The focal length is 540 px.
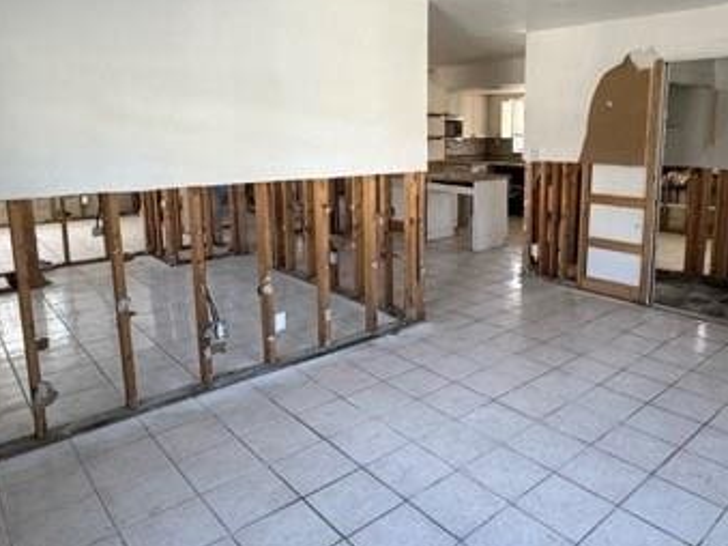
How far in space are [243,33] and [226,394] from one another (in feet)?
7.29

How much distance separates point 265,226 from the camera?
3.68 metres

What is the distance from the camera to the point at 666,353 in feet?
12.6

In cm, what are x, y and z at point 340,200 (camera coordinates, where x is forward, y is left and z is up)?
(670, 25, 92)

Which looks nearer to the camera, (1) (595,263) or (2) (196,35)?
(2) (196,35)

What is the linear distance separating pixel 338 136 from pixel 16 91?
1.84 metres

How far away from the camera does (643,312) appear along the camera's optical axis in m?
4.69

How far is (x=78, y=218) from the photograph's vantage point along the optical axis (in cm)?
999

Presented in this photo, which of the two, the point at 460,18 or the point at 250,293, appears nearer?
the point at 460,18

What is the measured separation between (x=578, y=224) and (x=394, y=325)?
2.32 m

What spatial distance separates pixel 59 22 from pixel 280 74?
3.92 feet

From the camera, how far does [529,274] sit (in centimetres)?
590

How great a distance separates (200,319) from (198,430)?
2.28 feet

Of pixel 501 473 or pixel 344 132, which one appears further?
pixel 344 132

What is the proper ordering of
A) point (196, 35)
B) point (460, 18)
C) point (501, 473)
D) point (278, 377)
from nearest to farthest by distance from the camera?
point (501, 473) → point (196, 35) → point (278, 377) → point (460, 18)

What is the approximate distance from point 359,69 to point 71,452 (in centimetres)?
286

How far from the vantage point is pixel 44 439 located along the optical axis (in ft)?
10.4

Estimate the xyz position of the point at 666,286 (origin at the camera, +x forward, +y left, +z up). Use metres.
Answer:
(5.41, -3.19, -0.13)

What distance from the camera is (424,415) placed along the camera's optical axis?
125 inches

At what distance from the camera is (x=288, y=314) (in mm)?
4877

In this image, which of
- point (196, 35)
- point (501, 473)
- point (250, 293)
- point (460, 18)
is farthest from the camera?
point (250, 293)

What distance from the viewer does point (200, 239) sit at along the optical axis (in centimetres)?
342

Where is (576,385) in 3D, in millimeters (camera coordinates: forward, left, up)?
(3418, -1371, -699)
